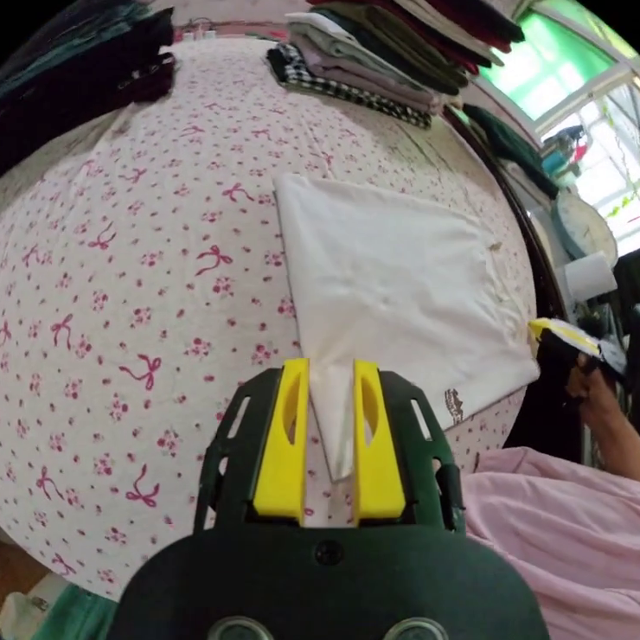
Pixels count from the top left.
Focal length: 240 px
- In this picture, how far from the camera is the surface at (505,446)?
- roughly 0.295 m
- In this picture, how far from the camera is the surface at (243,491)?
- roughly 0.057 m
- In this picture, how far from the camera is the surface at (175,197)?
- roughly 0.248 m
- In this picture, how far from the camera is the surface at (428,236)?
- roughly 0.361 m
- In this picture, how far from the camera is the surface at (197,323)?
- roughly 0.213 m
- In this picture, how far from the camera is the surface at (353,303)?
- roughly 0.269 m
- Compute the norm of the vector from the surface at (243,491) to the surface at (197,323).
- roughly 0.188 m
